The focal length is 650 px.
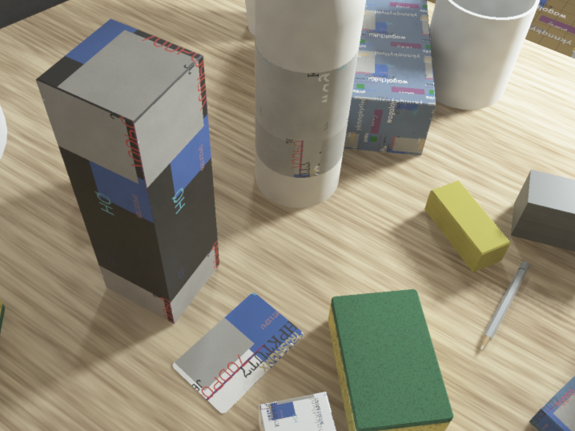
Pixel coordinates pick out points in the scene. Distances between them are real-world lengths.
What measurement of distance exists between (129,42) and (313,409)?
252 millimetres

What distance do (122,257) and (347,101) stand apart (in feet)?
0.666

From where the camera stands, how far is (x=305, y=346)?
0.489 m

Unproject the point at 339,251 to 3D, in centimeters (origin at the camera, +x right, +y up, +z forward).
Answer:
(4.4, -3.0, 54.4)

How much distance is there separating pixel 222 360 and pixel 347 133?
0.789ft

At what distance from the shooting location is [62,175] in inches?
22.94

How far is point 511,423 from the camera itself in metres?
0.459

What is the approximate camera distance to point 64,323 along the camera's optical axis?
49.4cm

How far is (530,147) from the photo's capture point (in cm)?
62.7

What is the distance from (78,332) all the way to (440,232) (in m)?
0.305

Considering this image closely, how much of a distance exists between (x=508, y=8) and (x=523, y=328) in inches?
12.79

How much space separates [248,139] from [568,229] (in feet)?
0.958

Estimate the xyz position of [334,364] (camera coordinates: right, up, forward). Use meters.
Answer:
(0.034, -0.110, 0.481)

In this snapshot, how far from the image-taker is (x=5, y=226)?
547 mm

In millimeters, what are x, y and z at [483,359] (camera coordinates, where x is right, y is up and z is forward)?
(146, -107, 489)

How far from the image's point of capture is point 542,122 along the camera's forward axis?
0.649m

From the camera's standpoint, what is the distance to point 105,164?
0.375 metres

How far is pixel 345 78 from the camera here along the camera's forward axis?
472 millimetres
